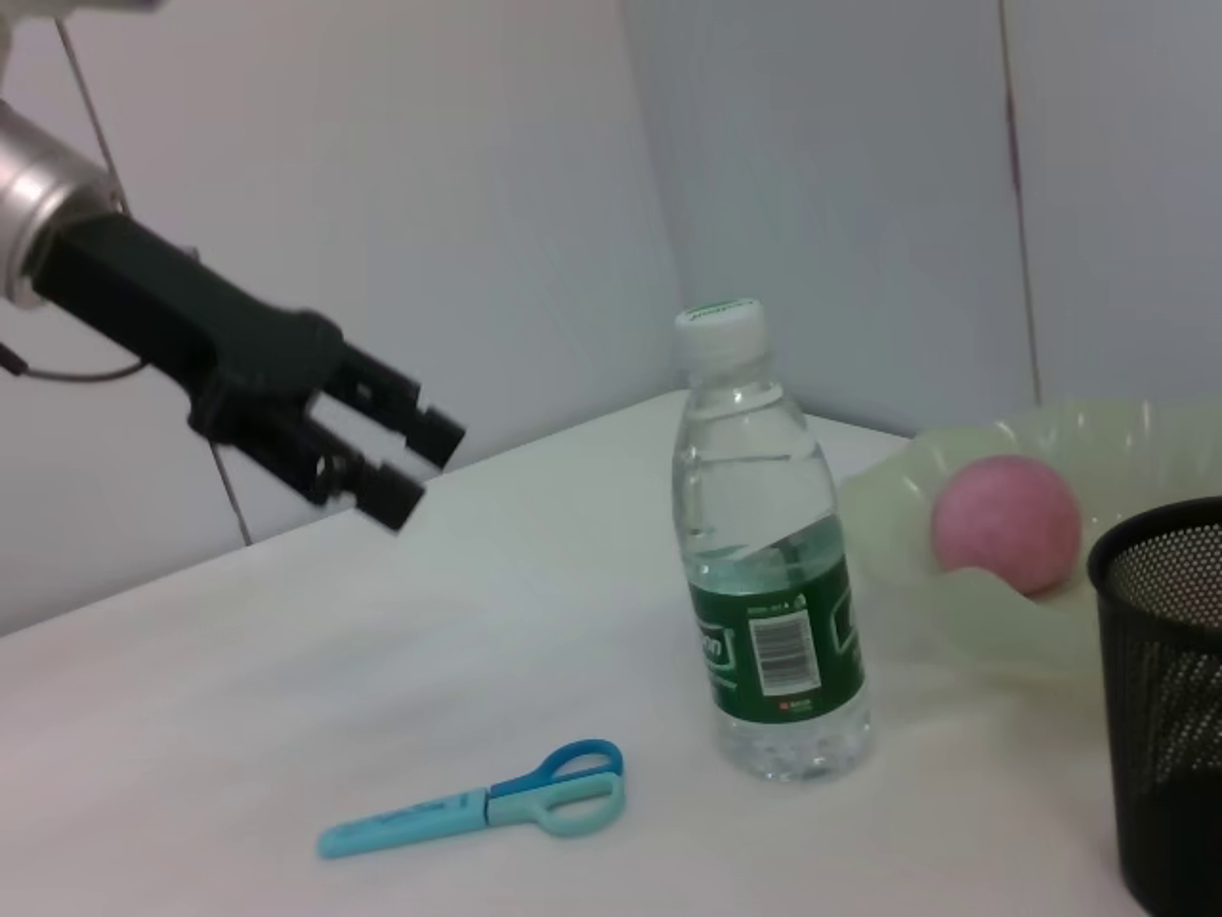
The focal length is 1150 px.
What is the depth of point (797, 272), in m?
0.812
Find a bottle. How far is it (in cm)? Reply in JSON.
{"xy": [757, 524], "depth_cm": 40.2}
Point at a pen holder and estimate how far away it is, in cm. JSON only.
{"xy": [1156, 568], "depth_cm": 35.3}
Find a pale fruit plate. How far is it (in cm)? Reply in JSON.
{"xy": [1131, 457], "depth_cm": 55.3}
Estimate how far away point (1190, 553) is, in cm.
35.2
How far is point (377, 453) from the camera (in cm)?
87.9
